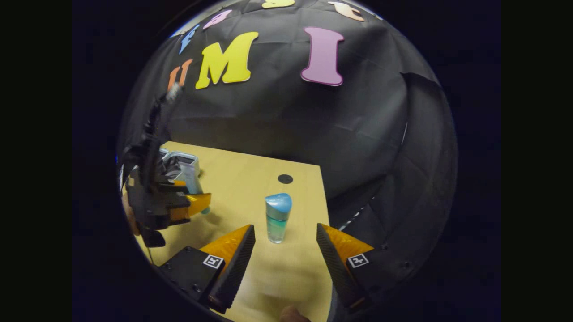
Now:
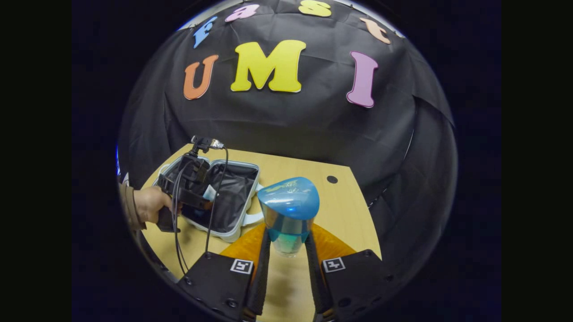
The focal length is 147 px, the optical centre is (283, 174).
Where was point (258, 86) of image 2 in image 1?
[214, 81]
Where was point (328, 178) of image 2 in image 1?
[281, 177]
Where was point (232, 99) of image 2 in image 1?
[196, 97]
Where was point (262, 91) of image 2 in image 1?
[218, 85]
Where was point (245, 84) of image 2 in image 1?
[205, 81]
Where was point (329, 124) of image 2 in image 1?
[284, 113]
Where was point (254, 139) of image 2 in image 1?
[211, 135]
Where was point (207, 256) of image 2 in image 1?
on the gripper
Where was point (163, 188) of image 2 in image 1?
moved
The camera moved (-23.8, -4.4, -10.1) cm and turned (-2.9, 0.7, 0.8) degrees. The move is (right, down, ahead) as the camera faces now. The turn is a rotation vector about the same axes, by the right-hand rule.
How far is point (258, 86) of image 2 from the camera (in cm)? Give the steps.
In image 1: (214, 81)
Lens distortion: too large to triangulate
Estimated depth: about 59.8 cm
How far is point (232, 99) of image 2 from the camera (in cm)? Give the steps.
In image 1: (196, 97)
Lens distortion: too large to triangulate
Estimated depth: about 65.3 cm
